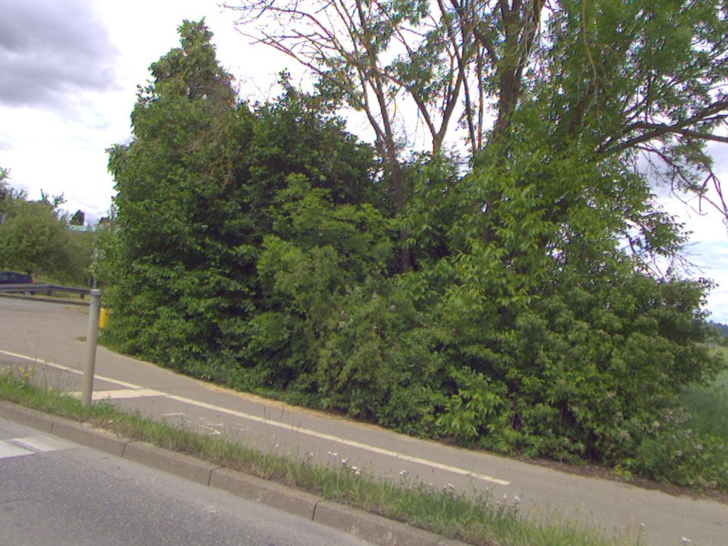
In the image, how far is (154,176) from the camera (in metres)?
14.8

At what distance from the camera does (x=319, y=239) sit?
12.1 m

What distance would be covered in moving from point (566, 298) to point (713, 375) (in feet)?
8.44

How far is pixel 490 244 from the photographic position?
12.8 m

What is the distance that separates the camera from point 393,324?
11.5 metres

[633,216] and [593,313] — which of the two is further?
[633,216]

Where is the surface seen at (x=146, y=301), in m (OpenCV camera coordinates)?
(-4.30, 0.54, 13.67)

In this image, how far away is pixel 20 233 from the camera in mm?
44841

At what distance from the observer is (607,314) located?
1017 centimetres

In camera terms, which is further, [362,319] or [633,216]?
[633,216]

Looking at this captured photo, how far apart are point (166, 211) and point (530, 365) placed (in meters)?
7.45

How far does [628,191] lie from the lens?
12.2m

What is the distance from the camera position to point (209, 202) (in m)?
13.9

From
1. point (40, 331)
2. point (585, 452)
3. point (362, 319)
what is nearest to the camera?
point (585, 452)

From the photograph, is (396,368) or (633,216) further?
(633,216)

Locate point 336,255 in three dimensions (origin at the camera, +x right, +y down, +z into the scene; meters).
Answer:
(-0.43, -0.25, 10.87)

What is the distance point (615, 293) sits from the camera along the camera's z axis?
10.1m

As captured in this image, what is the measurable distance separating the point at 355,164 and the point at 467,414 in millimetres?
7863

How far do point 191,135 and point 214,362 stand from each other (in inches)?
195

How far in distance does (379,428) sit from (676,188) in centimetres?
748

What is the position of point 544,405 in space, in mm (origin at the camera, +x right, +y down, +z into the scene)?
(2724, 1929, 10470)

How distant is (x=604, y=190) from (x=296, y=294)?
6.21m

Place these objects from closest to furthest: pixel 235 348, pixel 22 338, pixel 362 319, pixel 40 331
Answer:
pixel 362 319
pixel 235 348
pixel 22 338
pixel 40 331
